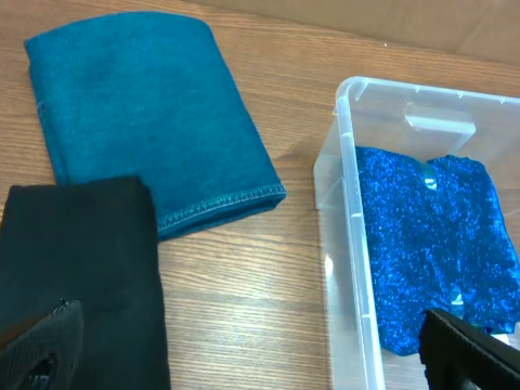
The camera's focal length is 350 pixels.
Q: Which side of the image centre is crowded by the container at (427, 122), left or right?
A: Right.
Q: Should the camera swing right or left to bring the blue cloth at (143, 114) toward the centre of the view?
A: Left.
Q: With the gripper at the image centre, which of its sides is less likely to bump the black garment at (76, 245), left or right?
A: Right.
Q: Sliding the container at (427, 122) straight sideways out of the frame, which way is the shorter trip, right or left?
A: Right.
